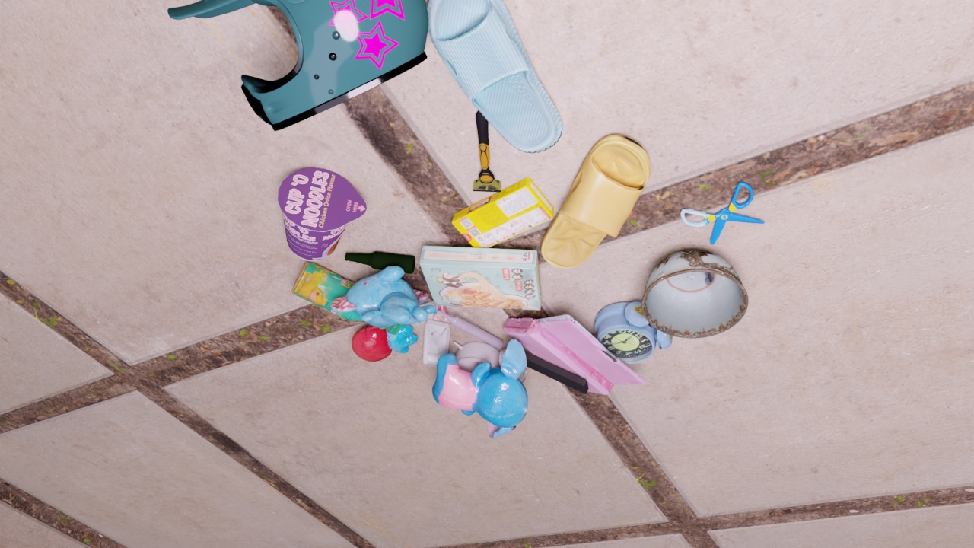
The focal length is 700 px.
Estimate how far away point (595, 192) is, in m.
1.02
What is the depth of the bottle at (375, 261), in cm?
123.0
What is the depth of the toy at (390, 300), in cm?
119.8
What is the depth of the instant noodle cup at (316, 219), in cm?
113.8
